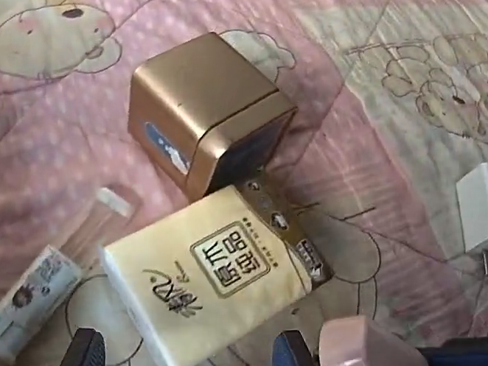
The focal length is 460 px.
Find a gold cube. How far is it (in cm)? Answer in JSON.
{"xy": [206, 112], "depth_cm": 16.3}
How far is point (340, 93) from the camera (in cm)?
23.6
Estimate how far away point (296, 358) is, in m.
0.103
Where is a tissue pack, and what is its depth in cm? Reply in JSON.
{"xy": [214, 281], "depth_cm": 15.8}
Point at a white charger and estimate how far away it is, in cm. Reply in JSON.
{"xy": [486, 215], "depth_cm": 19.6}
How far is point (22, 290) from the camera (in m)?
0.163
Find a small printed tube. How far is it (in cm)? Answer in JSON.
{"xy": [26, 307], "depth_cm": 16.1}
